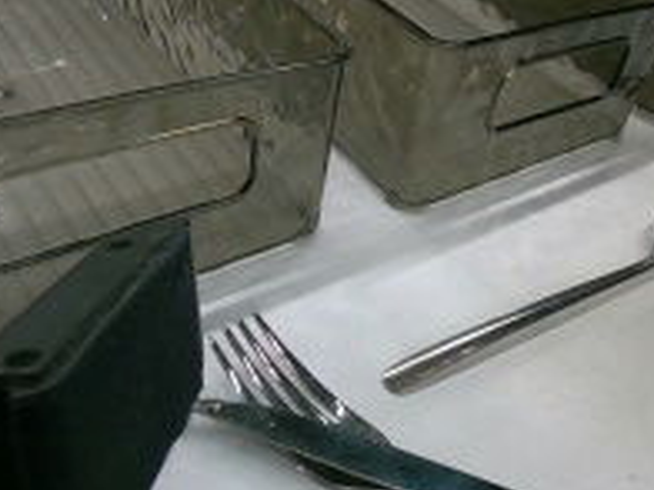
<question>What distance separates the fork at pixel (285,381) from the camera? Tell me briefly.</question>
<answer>Roughly 22.5 cm.</answer>
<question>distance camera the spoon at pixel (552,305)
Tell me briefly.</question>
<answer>About 25.9 cm from the camera.</answer>
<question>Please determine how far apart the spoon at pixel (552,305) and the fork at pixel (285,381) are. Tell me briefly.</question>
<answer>I'd say 10.2 cm.</answer>
